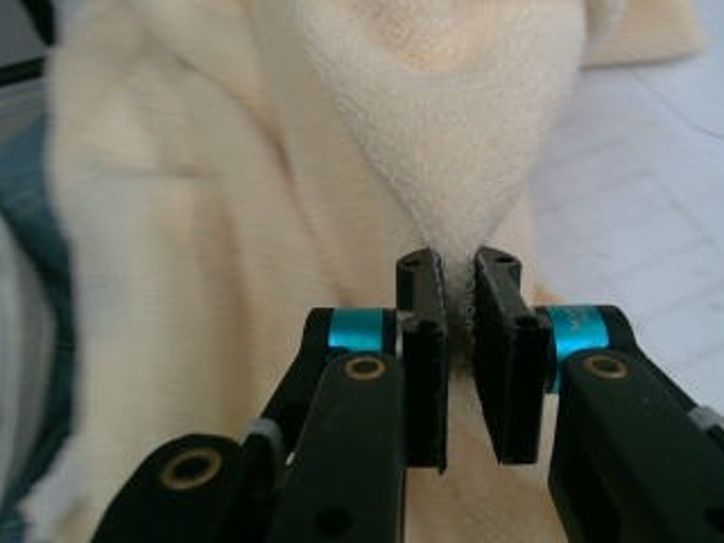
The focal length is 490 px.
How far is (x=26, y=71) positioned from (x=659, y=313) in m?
1.578

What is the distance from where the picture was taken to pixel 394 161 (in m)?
0.126

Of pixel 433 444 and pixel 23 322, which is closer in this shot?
pixel 433 444

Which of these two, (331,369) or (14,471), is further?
(14,471)

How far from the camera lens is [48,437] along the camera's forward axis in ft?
0.849

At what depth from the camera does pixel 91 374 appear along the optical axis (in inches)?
5.98

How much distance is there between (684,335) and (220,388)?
160mm

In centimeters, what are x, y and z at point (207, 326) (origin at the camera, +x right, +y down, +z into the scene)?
(-4.7, 1.7, 15.4)

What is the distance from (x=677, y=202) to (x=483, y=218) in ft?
0.421

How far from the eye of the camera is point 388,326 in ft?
0.276

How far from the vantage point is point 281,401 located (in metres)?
0.071

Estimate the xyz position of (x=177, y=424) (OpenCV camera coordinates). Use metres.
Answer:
(-0.052, 0.043, 0.143)

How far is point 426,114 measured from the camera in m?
0.128

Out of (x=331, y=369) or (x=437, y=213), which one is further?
(x=437, y=213)

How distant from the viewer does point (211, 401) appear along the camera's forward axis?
0.150 metres

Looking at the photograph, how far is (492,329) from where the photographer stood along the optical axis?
88mm

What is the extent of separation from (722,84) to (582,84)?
0.221ft
